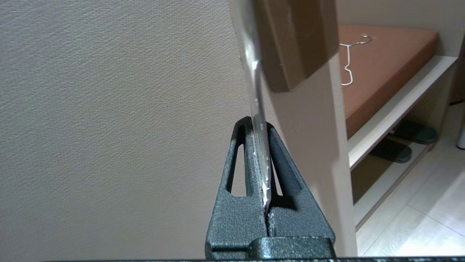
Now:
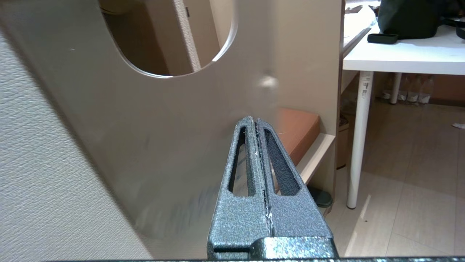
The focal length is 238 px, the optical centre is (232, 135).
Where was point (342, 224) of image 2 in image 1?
[445, 164]
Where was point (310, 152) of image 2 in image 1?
[416, 78]
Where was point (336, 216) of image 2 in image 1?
[440, 155]
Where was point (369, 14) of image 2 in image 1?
out of view
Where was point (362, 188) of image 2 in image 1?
out of view
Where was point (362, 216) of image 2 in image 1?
out of view
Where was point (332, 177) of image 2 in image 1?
[441, 112]
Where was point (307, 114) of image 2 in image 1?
[420, 32]
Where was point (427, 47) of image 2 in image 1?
out of view
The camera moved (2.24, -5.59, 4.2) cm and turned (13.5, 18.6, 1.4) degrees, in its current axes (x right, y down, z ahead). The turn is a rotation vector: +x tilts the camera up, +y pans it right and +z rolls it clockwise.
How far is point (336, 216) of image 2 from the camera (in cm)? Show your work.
Match in image 1: (440, 155)
Lens distortion: small
With the camera's turn undone = (440, 155) rotated by (-13.5, -18.6, -1.4) degrees = (337, 201)
Parallax in y = 201 - 216 = -15 px
Pixels from centre = 201 - 135 = 66 px
Depth = (focal length × move down - pixels from centre × move ahead) / parallax = (238 × (-5.59) - 66 × 4.2) / (-15) = (-1330.42 - 277.2) / (-15) = -1607.62 / (-15) = 107.2 cm
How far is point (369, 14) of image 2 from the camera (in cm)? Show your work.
Match in image 1: out of view, so can't triangulate
Estimated depth ≈ 103.2 cm
